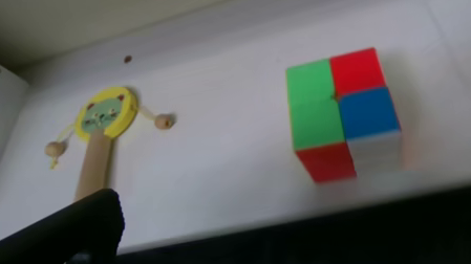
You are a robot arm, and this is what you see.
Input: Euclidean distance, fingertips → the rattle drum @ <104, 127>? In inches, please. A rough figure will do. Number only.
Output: 9
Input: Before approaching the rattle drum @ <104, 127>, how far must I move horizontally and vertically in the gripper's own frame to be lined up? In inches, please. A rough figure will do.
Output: 6 to the left and 3 down
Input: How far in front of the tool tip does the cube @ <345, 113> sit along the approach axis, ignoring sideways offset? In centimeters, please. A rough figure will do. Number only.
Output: 7
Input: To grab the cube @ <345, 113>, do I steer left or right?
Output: right
